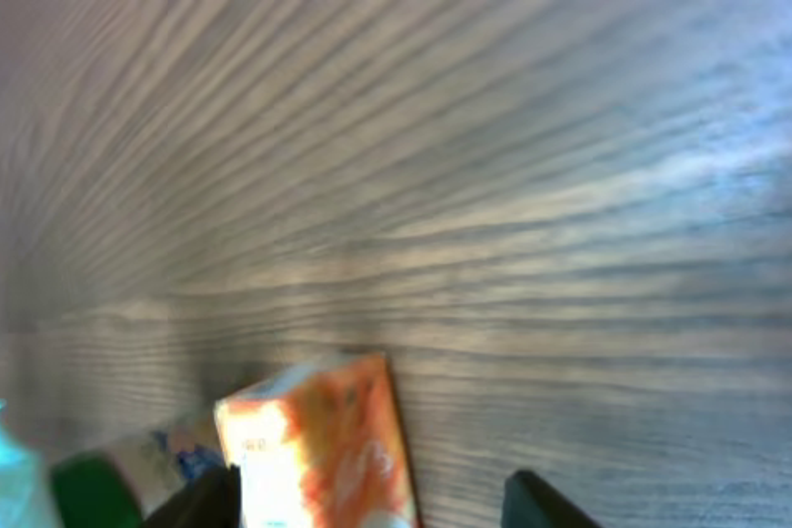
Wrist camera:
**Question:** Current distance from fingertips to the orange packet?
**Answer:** About 0.053 metres.

